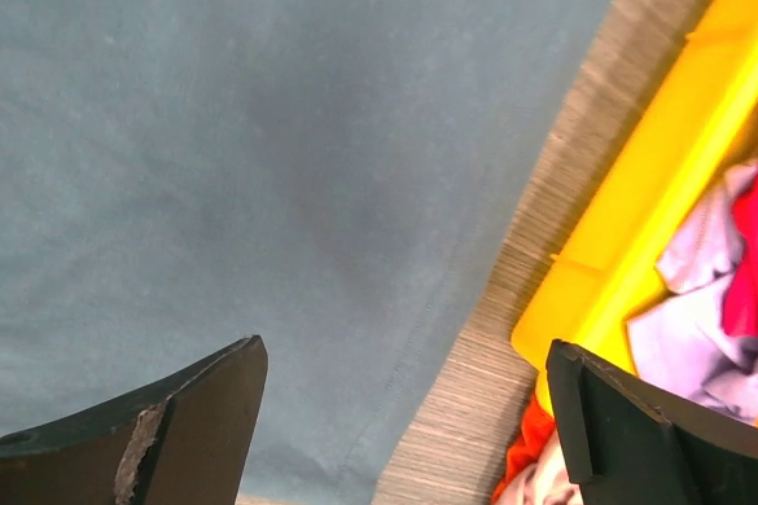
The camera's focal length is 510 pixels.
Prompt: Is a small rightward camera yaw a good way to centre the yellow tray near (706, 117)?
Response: Yes.

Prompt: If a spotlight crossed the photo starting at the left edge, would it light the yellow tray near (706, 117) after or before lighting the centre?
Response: After.

